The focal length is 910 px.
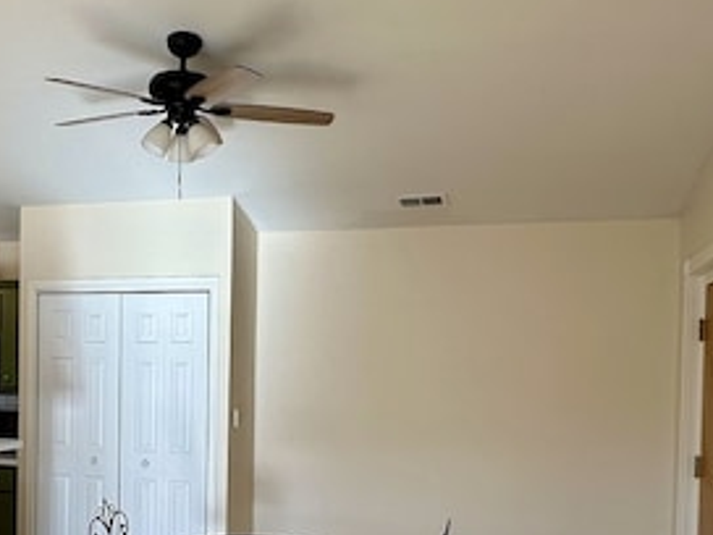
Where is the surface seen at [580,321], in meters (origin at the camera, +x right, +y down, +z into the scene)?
(1.37, 0.37, 6.08)

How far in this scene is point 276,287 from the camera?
6.33 meters

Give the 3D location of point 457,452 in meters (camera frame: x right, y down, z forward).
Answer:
(0.64, 1.23, 6.06)

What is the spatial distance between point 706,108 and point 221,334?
2789mm

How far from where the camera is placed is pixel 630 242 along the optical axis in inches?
240

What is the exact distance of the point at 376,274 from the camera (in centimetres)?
627

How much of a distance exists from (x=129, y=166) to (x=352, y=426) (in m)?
2.29

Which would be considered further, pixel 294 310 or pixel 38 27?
pixel 294 310

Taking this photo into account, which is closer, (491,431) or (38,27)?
(38,27)

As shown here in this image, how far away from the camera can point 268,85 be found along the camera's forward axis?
442 cm

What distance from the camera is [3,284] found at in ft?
20.1

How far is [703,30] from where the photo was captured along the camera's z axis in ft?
13.5

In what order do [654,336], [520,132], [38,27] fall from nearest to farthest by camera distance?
[38,27] < [520,132] < [654,336]

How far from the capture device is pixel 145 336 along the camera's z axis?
5.65 meters

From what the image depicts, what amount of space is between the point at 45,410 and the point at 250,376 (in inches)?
55.4

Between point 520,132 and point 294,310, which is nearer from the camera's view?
point 520,132

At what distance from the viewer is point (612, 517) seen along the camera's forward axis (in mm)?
5897

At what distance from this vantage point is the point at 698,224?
5.46m

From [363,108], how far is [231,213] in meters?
1.34

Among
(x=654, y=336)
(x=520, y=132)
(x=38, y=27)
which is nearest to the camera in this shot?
(x=38, y=27)

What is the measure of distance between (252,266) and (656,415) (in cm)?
272

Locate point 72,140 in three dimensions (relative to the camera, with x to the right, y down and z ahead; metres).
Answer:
(-1.57, -0.70, 4.93)

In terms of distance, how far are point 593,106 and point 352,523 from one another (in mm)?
3034
